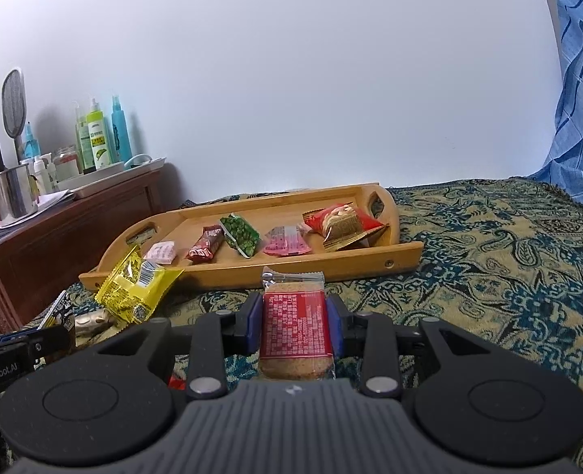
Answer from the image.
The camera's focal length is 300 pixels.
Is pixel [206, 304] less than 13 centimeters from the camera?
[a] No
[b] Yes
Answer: [a]
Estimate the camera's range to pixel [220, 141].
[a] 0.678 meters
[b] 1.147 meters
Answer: [a]
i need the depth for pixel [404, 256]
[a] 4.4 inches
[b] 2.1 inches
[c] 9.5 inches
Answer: [c]
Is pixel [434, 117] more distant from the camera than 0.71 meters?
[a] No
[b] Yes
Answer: [a]
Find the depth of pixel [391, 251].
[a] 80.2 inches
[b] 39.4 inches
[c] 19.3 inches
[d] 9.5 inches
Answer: [d]
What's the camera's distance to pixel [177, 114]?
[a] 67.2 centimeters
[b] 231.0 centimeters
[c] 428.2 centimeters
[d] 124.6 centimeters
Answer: [a]
